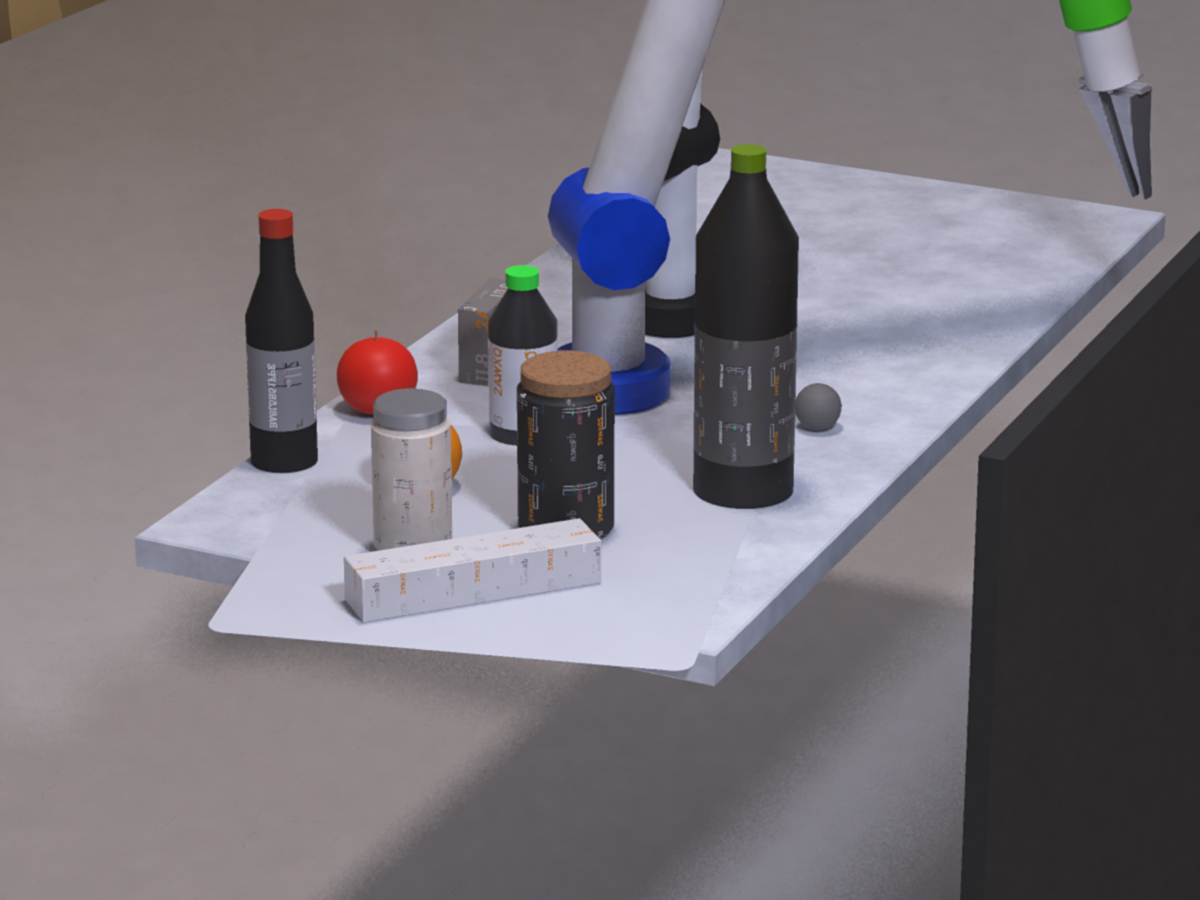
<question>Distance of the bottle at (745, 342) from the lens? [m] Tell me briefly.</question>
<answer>3.21 m, roughly.</answer>
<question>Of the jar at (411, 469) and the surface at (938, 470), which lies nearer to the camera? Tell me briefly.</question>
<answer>The jar at (411, 469) is closest.</answer>
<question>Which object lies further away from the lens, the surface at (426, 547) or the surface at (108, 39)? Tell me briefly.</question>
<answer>The surface at (108, 39) sits farther back.</answer>
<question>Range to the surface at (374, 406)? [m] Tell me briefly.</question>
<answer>Roughly 3.14 m from the viewpoint.</answer>
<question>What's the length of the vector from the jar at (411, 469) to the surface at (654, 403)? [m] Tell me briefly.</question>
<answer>My estimate is 0.41 m.</answer>
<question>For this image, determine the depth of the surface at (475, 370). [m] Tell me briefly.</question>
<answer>3.53 m.</answer>
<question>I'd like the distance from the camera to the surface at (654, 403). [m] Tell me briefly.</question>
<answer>Roughly 3.48 m.</answer>
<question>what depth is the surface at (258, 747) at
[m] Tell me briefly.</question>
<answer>That's 4.20 m.</answer>
